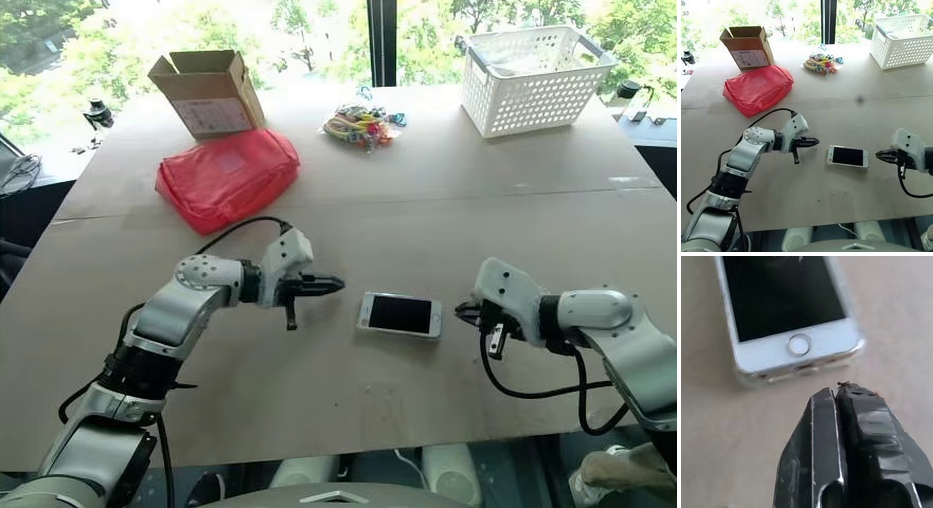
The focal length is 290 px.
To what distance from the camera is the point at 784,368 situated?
0.418 ft

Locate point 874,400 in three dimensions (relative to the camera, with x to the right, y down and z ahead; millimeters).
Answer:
(18, 5, 78)

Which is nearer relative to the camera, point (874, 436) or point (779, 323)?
point (874, 436)

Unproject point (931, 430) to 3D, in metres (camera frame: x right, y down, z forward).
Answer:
(0.059, 0.023, 0.134)

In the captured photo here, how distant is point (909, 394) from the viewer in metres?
0.14

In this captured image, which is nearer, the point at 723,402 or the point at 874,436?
the point at 874,436

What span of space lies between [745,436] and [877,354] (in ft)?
0.25

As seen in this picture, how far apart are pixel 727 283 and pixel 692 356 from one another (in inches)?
1.54

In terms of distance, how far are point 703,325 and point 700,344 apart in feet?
0.04

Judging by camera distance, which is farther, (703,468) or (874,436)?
(703,468)

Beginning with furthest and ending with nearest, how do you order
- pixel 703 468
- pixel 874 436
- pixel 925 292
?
pixel 925 292 → pixel 703 468 → pixel 874 436

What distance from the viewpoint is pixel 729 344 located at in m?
0.14

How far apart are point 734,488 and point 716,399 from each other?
0.132 ft

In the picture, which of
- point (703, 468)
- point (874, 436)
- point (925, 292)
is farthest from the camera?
point (925, 292)

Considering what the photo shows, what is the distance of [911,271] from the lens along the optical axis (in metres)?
0.16

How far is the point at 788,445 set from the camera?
0.07 m

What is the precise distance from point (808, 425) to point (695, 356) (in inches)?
3.57

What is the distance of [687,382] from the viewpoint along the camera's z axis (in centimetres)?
13.5

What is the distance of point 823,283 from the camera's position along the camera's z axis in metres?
0.14

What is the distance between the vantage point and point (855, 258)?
0.16 m

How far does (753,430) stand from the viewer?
13.0 centimetres

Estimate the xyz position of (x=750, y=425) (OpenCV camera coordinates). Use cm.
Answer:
(-2.6, 2.0, 13.1)

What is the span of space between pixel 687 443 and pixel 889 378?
9.9 cm
